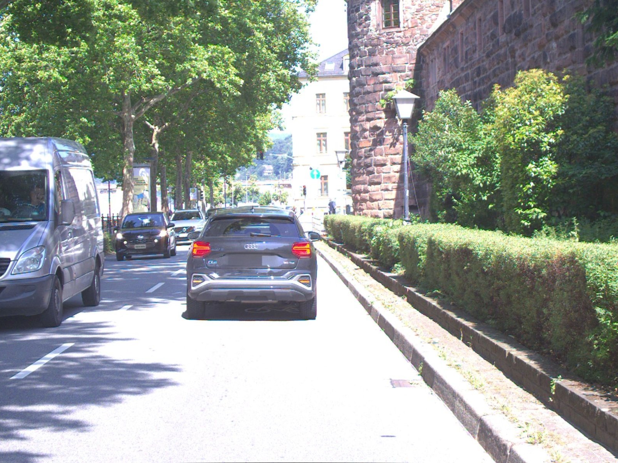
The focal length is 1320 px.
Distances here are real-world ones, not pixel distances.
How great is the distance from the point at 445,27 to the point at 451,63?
5.54 metres

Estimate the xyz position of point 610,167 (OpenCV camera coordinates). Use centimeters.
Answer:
(659, -139, 2912)

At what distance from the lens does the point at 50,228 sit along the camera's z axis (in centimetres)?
1727

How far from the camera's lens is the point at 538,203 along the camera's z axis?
99.9ft

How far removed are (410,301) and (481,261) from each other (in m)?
4.67

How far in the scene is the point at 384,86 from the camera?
63723mm

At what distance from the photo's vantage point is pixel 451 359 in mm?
11927

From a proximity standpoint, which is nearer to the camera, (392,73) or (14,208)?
(14,208)

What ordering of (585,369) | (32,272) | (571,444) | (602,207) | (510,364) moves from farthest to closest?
(602,207) → (32,272) → (510,364) → (585,369) → (571,444)

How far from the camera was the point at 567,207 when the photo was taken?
30128 millimetres

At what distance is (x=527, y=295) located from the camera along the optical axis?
1138 centimetres

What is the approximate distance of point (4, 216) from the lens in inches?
692

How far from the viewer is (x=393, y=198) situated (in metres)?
63.6

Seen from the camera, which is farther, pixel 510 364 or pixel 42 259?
pixel 42 259

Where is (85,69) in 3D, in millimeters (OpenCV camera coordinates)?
(-9899, -7129, 58334)

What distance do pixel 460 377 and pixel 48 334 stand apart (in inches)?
273

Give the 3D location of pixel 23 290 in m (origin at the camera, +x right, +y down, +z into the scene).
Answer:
(-3.61, 0.74, 16.65)

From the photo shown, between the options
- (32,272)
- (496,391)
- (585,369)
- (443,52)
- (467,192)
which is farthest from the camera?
(443,52)

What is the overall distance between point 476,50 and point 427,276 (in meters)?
33.1

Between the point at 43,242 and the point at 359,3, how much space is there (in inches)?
2001

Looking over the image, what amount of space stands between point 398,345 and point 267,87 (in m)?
54.3

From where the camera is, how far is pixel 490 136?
3698 cm

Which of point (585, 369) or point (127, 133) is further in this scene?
point (127, 133)
